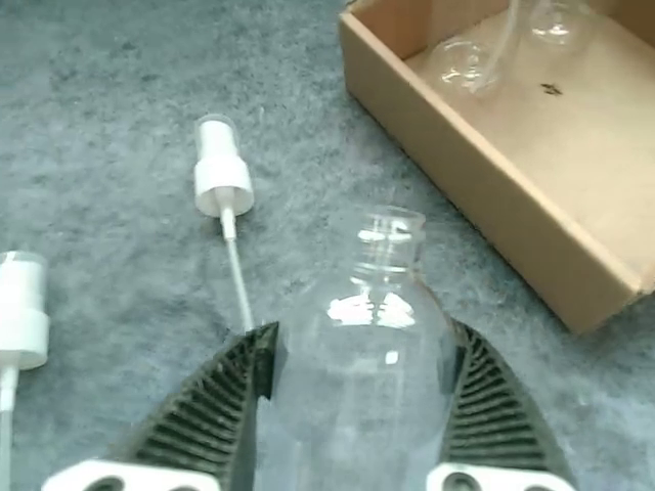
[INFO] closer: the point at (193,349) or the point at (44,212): the point at (193,349)
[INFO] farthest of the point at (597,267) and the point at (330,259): the point at (330,259)
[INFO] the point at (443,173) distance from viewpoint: 19 centimeters
